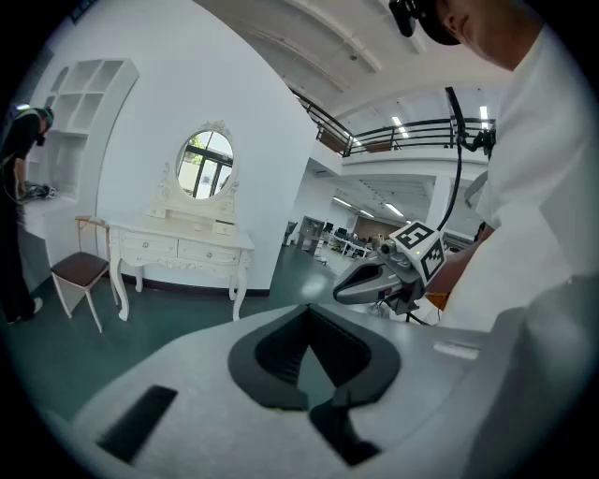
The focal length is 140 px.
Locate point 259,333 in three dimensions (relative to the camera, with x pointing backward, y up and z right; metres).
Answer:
(-0.068, -0.053, -0.024)

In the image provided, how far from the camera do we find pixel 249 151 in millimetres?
1104

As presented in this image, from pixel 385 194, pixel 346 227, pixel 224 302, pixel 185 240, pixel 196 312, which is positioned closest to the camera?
pixel 185 240

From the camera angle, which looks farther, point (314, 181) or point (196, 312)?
point (314, 181)

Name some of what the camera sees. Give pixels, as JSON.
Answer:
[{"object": "oval mirror", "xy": [206, 164]}]

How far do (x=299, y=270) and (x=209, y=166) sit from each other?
2594 mm

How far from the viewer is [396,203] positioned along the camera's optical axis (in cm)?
458.2

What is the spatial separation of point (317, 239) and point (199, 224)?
472.1 centimetres

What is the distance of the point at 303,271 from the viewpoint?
3098mm

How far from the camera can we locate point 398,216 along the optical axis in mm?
5204

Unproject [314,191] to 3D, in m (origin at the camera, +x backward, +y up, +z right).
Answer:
(-5.002, 1.754, 0.436)

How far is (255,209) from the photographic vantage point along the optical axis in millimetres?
1324

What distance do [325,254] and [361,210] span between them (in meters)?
2.390

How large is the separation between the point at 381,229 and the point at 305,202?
3480 mm

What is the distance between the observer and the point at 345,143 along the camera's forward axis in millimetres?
3546

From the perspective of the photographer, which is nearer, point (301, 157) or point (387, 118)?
point (301, 157)

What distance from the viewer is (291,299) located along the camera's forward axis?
6.199 ft

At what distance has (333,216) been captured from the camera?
589.7 centimetres
